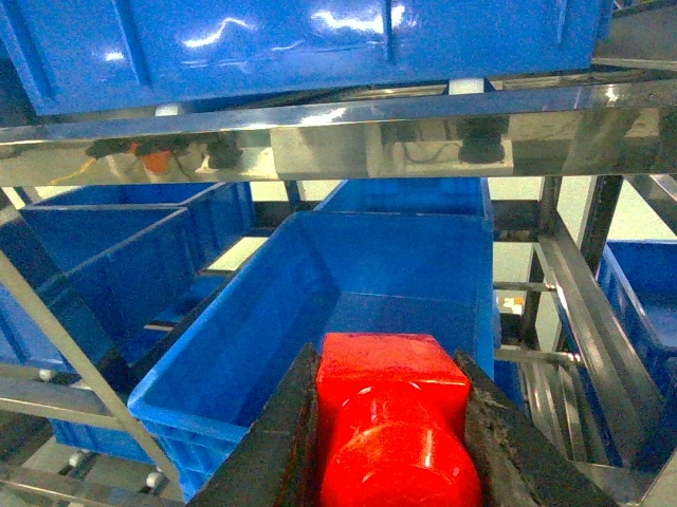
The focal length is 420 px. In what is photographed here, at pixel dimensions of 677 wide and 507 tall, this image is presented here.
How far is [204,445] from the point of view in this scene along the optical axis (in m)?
0.378

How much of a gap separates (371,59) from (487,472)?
10.75 inches

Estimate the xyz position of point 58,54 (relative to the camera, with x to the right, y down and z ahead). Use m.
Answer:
(-0.237, -0.175, 0.350)

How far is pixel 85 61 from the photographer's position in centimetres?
34.7

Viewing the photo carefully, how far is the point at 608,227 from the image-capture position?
0.966 metres

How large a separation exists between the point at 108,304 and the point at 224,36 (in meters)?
0.555

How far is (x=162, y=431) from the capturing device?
0.388 meters

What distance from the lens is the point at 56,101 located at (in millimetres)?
374

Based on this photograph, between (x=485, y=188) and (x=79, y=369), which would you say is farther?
(x=485, y=188)

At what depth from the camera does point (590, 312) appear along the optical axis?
0.726 metres

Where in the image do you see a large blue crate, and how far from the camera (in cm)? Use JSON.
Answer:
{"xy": [349, 307], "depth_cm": 75.8}

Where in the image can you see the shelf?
(316, 133)

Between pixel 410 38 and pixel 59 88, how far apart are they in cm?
30.7

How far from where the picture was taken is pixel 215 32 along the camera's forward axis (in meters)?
0.306

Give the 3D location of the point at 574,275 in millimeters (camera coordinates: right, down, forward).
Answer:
(451, 22, 827)

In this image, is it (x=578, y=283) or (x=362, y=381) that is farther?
(x=578, y=283)

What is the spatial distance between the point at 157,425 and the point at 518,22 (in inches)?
16.64

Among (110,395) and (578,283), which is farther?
(578,283)

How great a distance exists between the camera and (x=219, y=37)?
12.10 inches

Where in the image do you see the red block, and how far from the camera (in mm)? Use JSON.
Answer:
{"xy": [391, 423], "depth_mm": 72}
